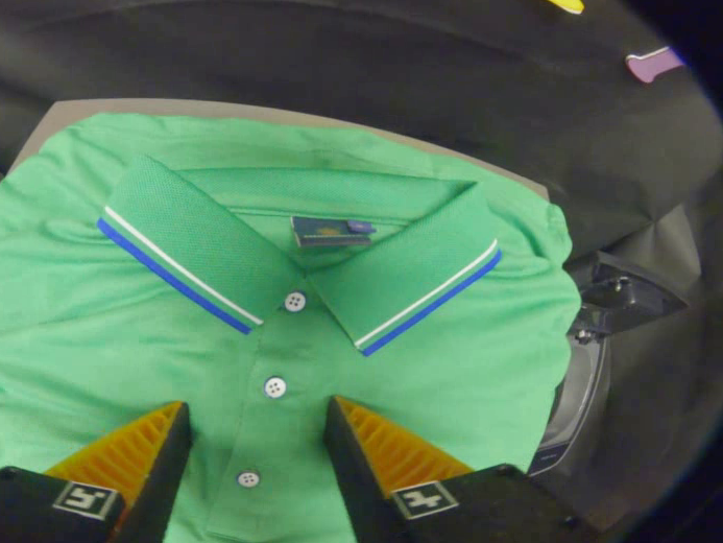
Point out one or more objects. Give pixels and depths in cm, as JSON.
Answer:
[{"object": "green polo shirt", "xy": [89, 315], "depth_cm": 9.8}]

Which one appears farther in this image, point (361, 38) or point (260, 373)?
point (361, 38)

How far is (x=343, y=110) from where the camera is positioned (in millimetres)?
581

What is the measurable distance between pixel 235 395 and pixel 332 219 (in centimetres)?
8.7

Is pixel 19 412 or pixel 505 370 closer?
pixel 19 412

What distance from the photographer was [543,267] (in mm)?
170

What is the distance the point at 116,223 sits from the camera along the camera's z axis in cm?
9.1

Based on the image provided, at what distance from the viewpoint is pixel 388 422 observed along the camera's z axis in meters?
0.11

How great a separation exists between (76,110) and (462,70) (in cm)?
54.6

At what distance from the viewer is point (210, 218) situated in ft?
0.35

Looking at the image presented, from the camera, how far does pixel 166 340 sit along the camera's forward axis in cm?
10.6

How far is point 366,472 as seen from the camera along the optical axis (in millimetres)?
81

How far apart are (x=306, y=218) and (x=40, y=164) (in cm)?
14.0

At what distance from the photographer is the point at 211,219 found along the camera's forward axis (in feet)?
0.35

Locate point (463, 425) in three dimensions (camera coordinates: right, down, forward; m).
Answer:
(0.053, 0.079, 0.137)

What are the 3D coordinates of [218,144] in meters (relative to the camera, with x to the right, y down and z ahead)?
(-0.061, -0.068, 0.133)

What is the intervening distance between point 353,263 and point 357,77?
20.05 inches

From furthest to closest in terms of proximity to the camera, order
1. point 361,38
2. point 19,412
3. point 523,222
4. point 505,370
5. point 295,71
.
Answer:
point 295,71 > point 361,38 > point 523,222 > point 505,370 > point 19,412
